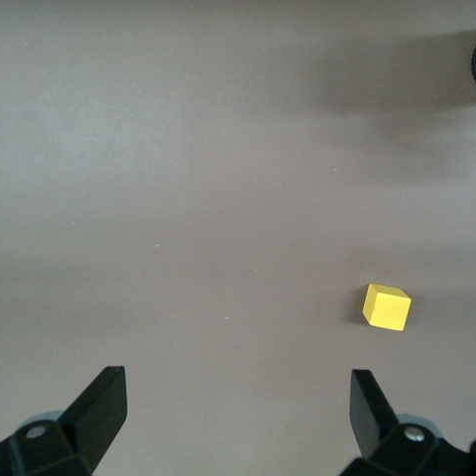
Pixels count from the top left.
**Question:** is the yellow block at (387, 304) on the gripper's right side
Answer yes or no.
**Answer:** yes

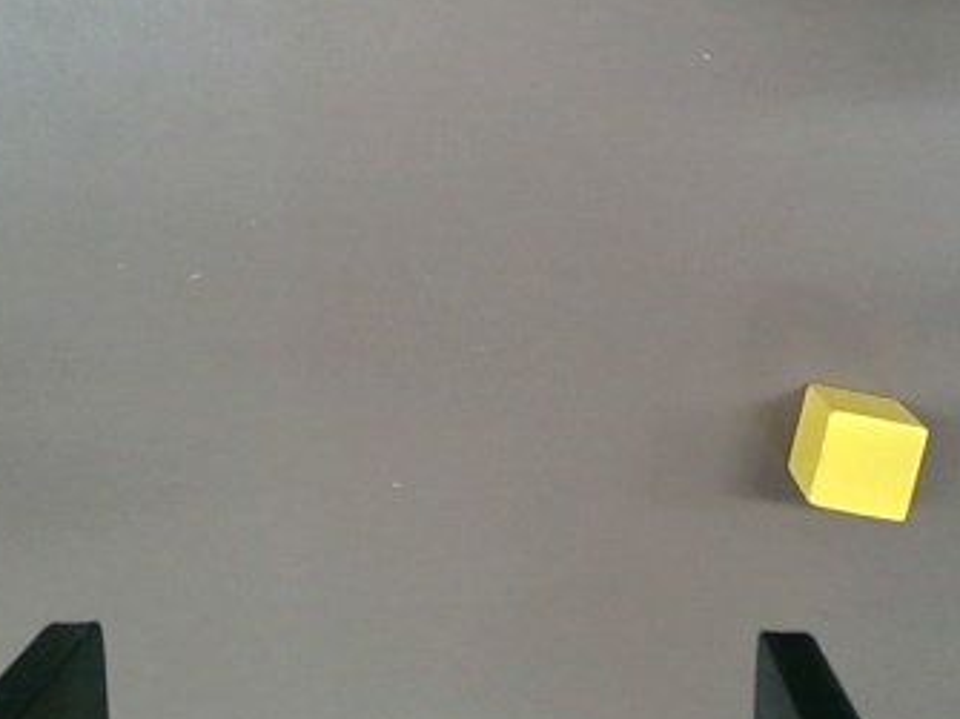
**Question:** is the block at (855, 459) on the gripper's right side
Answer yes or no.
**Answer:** yes

